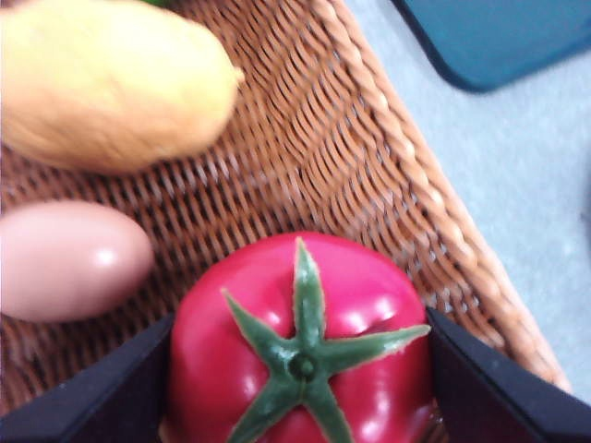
Fingertips: closer than 5 cm to the wicker basket seen at column 369, row 166? True or false?

False.

Tell me the along-axis distance from the gripper's tips to the orange-yellow fruit seen at column 102, row 83.

About 4.5 cm, forward only.

In the tool frame, what's the up-or-down component of the offset to the orange-yellow fruit seen at column 102, row 83 from the tool axis?

Offset is 6.5 cm up.

Relative to where the hand is now, is the orange-yellow fruit seen at column 102, row 83 left or right?

The answer is left.

What distance lies between the red tomato seen at column 300, row 351 and the tips of the gripper?

1.8 cm.

